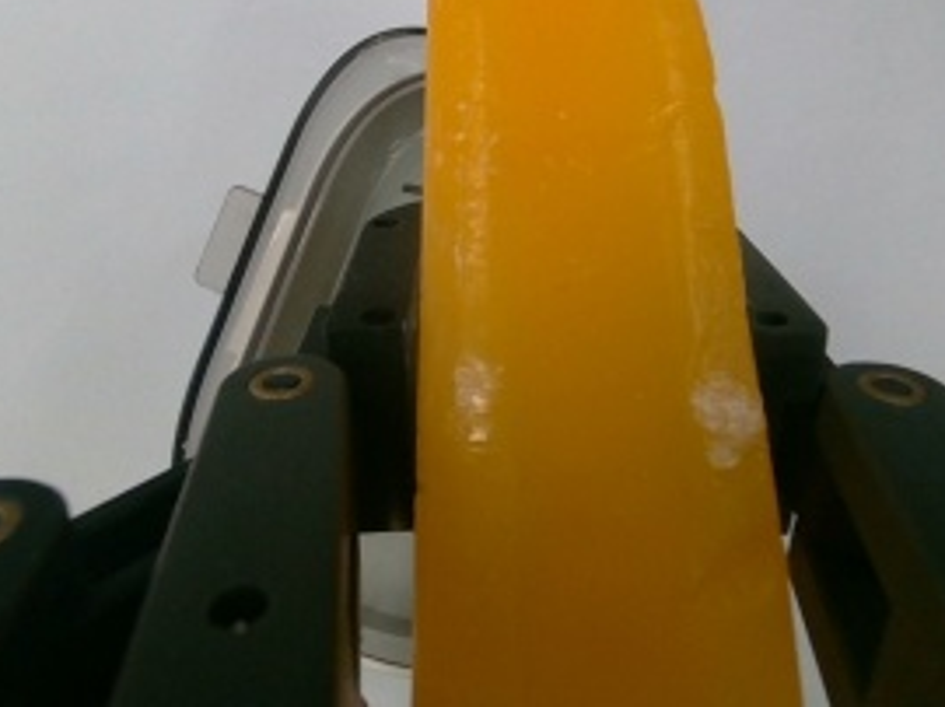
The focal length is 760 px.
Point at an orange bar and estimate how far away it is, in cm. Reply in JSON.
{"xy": [603, 575], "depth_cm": 6.9}
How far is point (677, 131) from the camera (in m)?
0.085
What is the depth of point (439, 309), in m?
0.077
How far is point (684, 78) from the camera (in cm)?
8.7
